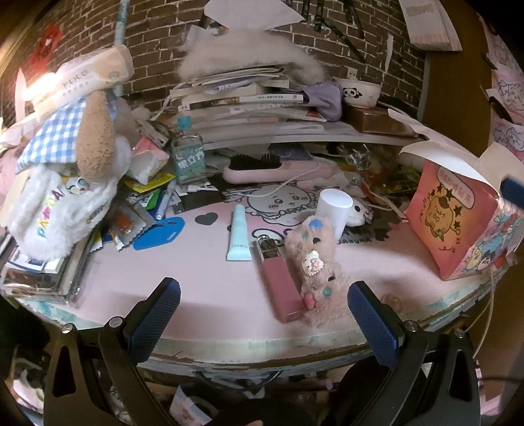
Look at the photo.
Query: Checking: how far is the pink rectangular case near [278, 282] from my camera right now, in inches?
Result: I'd say 6.5in.
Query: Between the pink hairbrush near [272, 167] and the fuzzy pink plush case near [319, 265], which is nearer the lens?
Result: The fuzzy pink plush case.
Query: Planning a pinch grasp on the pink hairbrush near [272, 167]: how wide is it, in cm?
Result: Close to 4.4cm.
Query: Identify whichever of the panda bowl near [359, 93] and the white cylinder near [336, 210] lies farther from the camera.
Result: The panda bowl is further away.
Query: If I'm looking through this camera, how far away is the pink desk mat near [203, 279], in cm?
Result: Around 18.2cm.
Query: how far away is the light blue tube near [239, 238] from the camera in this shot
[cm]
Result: It's 21.6cm away.
